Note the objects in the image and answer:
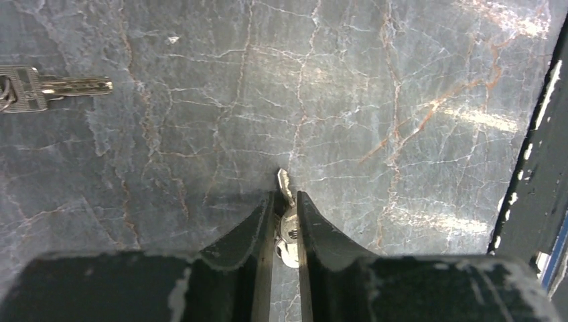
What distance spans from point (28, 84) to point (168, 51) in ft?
0.181

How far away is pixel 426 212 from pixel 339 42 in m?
0.117

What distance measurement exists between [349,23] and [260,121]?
0.221ft

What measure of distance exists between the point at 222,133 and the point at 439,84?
126 mm

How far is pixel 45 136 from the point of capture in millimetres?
122

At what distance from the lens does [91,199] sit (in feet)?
0.432

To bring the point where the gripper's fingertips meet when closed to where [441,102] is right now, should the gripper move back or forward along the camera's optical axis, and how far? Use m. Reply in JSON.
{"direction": "forward", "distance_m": 0.021}

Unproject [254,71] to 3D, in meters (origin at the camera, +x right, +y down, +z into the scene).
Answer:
(-0.016, -0.044, 0.140)

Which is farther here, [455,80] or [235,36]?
[455,80]

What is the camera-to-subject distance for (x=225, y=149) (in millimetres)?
143

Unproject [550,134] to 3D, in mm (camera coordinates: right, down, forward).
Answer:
(181, -19, 199)

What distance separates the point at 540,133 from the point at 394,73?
12.3 centimetres

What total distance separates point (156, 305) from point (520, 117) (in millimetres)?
234

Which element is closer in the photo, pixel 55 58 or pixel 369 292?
pixel 369 292

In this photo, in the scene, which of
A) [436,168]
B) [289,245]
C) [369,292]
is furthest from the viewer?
[436,168]

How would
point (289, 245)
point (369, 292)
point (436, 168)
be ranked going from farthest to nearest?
1. point (436, 168)
2. point (289, 245)
3. point (369, 292)

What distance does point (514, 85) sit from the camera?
0.182 meters

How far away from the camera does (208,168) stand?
14.3 centimetres

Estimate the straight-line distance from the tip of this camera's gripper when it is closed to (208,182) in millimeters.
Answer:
39

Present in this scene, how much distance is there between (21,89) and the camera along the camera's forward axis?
0.114m

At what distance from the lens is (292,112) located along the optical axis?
0.148 m

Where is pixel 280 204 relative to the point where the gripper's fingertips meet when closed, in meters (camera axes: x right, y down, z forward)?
(-0.002, 0.004, 0.006)

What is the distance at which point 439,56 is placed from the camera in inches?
6.46

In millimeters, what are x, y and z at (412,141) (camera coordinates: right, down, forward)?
(73, -12, 170)

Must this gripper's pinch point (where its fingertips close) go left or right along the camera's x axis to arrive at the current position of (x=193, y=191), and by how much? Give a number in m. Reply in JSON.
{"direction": "left", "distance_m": 0.045}

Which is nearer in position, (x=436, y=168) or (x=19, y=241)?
(x=19, y=241)

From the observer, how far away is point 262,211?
11.3cm
